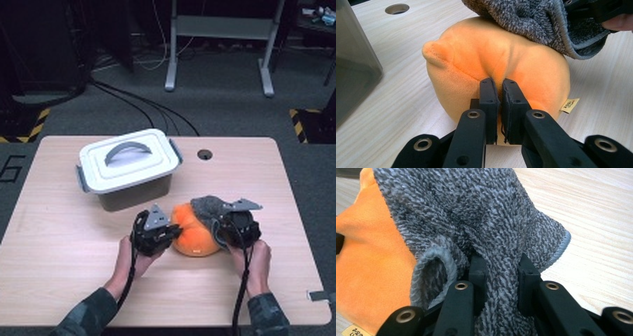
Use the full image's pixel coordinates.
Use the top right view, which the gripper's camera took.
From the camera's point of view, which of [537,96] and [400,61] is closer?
[537,96]

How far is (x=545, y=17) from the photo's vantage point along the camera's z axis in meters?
0.126

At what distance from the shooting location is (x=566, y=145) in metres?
0.054

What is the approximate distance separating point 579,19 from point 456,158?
0.146 metres

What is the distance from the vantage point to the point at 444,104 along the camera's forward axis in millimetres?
125

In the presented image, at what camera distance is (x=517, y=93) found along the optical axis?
3.41 inches

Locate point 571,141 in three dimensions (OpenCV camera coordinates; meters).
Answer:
(0.032, 0.021, 0.055)

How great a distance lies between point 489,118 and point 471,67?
0.050 m

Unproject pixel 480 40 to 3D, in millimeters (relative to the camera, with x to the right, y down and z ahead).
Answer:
(-3, -35, 120)

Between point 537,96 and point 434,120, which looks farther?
point 434,120

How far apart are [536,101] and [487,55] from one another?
0.050 metres

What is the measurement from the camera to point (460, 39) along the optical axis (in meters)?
0.118

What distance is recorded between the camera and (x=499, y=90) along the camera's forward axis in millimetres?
113

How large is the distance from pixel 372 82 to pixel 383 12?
19.9 cm

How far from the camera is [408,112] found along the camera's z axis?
0.174 m

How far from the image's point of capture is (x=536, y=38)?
0.130m

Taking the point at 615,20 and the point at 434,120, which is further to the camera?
the point at 434,120
